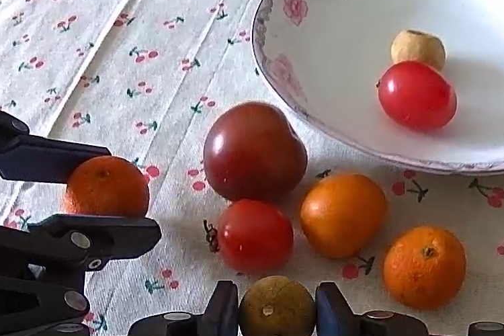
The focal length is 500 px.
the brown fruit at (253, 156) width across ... 40 millimeters.
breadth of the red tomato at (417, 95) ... 34 millimeters.
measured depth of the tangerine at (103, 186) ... 174 millimeters.
